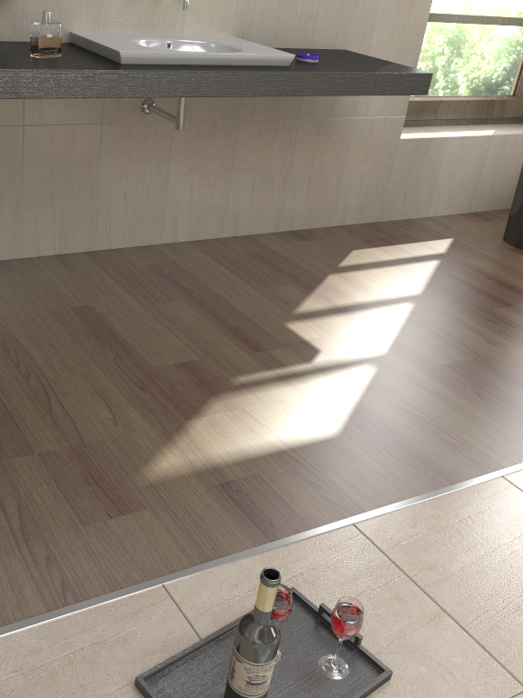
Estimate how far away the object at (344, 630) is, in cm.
143.6
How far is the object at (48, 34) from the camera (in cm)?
243.5
